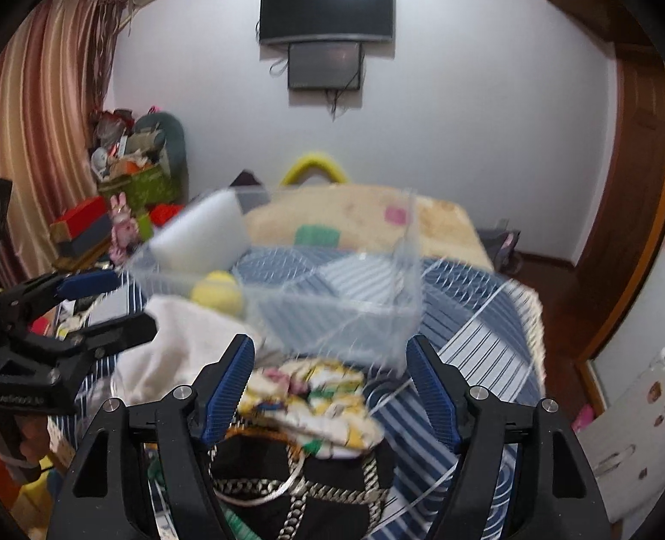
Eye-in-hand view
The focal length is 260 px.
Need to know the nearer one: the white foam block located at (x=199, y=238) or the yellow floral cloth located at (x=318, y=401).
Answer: The yellow floral cloth
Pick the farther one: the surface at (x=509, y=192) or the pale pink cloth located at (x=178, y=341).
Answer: The surface at (x=509, y=192)
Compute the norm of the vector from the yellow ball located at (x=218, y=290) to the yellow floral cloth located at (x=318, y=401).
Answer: 9.8 cm
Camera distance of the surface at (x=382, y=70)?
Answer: 112.3 cm
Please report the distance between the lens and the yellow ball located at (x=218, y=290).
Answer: 16.8 cm
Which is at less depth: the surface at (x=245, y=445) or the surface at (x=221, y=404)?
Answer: The surface at (x=221, y=404)
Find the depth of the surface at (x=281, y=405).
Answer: 12.5 cm
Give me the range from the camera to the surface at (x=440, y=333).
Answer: 20.9 cm
